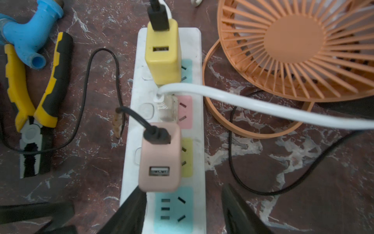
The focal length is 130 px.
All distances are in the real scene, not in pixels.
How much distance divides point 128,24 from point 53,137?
0.179m

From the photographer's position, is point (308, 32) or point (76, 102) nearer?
point (308, 32)

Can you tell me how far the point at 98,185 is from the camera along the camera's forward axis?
15.0 cm

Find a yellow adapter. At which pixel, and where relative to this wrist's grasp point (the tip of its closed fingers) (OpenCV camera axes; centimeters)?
(162, 58), offset (-1.6, -9.1, 0.5)

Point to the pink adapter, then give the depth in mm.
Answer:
[160,160], 82 mm

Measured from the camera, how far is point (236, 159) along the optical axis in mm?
154

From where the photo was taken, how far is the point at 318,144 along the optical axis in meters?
0.157

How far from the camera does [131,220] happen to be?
6.5 cm

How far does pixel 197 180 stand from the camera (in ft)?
0.400

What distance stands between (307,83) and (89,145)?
23.9 centimetres

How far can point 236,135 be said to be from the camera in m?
0.161

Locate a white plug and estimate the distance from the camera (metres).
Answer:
(164, 105), 0.107 metres

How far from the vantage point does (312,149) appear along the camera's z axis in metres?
0.156

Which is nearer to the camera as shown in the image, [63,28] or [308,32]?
[308,32]

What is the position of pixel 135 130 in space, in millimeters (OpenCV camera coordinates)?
(-50, 14, 135)

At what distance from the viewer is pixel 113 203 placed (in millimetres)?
145

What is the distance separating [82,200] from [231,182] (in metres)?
0.168

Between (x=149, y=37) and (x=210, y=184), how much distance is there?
150mm

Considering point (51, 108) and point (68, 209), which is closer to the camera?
point (68, 209)

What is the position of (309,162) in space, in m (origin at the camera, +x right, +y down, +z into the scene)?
(0.147, 0.051, 0.153)
